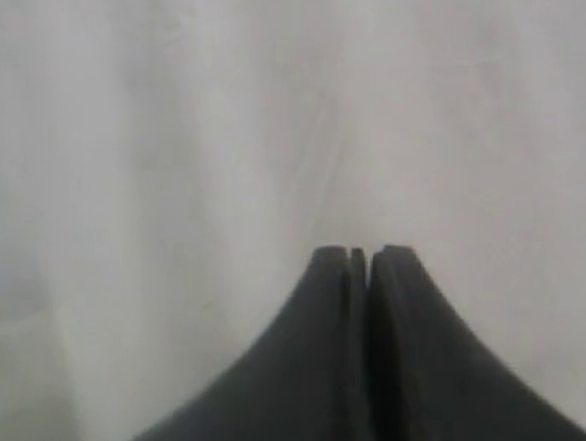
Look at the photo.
1. which one is more distant the spot at pixel (146, 45) or the spot at pixel (564, 201)
the spot at pixel (564, 201)
2. Quick one: depth of the white curtain near (348, 5), in cm?
about 74 centimeters
3. Let me know the depth of the spot at pixel (375, 48). Give it in cm.
about 75 centimeters
4. I'm trying to tell which is farther from the camera, the spot at pixel (413, 327) or the spot at pixel (95, 63).
the spot at pixel (95, 63)
